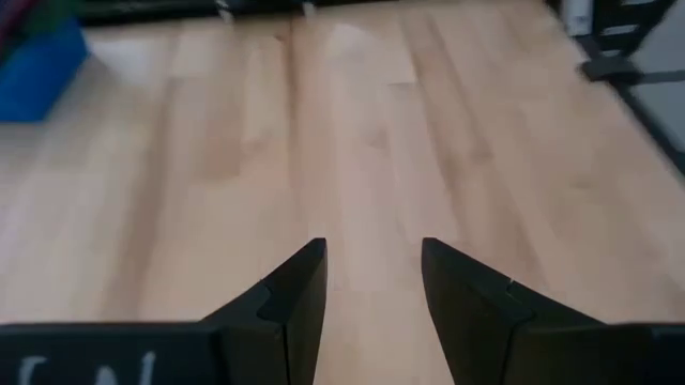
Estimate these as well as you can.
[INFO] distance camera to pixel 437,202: 29.1 centimeters
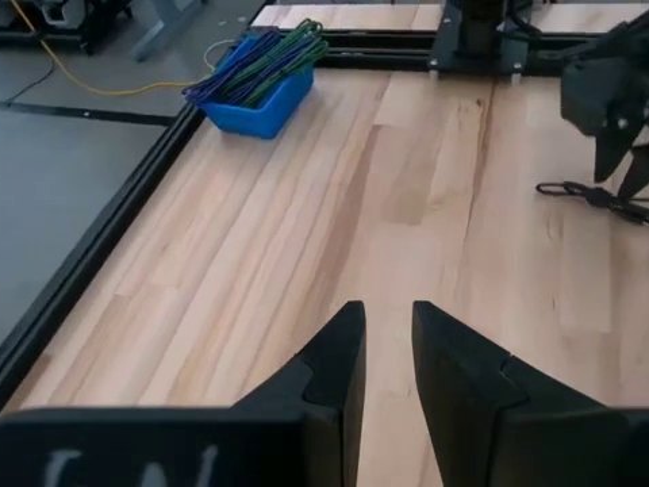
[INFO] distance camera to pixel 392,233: 45.7 centimeters
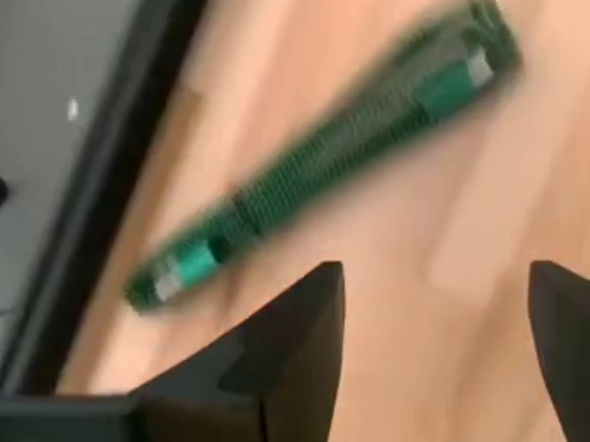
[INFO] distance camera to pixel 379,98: 17.4 centimeters
